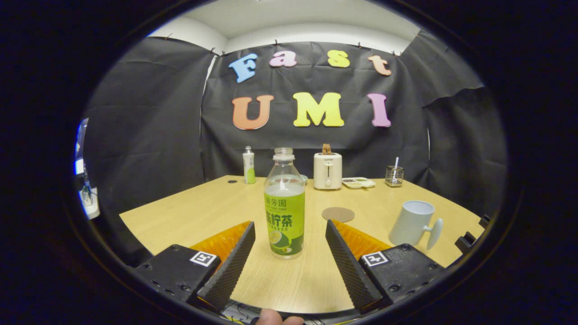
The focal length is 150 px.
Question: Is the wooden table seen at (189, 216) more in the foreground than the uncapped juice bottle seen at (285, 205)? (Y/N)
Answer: N

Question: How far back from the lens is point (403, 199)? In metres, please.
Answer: Approximately 0.41 metres.

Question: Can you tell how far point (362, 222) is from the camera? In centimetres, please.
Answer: It's roughly 30 centimetres from the lens.

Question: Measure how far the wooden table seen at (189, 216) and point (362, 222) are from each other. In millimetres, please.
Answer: Somewhere around 451 millimetres.

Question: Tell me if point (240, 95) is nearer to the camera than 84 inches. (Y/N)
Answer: Y

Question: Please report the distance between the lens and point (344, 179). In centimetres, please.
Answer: I'd estimate 71 centimetres.

